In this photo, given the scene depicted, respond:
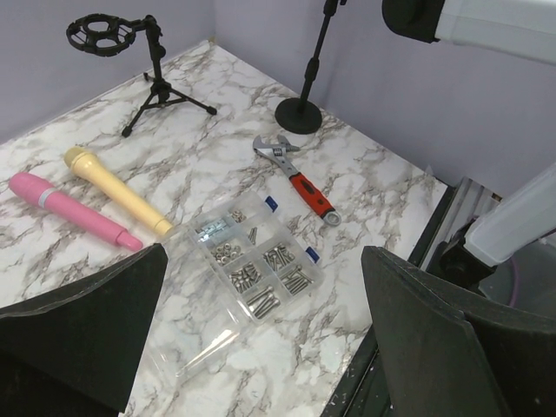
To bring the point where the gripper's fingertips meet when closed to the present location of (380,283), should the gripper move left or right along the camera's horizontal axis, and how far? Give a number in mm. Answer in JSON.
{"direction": "right", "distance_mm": 43}

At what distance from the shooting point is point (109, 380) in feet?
0.327

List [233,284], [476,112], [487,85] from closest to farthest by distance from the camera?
[233,284] < [487,85] < [476,112]

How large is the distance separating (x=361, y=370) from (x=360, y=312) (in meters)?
0.090

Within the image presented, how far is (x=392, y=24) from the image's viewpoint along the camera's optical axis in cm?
36.0

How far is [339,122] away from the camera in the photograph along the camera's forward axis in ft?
2.656

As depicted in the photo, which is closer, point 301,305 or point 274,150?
point 301,305

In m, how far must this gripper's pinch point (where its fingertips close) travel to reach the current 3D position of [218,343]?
0.393

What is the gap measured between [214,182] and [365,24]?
1.456 ft

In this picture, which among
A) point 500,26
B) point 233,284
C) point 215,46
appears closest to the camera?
point 500,26

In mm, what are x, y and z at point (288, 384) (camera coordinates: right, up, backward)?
(12, -243, -479)

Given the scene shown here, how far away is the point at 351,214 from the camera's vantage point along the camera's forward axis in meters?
0.666

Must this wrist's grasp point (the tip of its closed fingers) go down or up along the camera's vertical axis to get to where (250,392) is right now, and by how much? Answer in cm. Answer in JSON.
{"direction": "down", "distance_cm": 22.8}

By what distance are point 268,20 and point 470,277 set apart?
709 millimetres

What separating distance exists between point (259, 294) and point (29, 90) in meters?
0.552

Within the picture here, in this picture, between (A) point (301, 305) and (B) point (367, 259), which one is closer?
(B) point (367, 259)

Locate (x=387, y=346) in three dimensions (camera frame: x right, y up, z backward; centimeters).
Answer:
(3.7, -4.6, -11.7)

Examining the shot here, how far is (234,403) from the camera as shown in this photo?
0.454m

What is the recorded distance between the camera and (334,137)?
0.779 meters

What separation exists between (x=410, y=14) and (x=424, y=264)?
1.435ft

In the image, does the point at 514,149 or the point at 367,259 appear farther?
the point at 514,149

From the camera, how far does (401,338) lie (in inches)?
4.10

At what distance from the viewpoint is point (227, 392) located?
46.0 cm

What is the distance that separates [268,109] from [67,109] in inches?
16.54

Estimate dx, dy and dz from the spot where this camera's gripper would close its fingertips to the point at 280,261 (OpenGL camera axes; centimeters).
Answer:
(0.6, -6.3, -42.8)

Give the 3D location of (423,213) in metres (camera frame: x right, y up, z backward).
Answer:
(0.296, -0.001, -0.702)

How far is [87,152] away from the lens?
58.4 centimetres
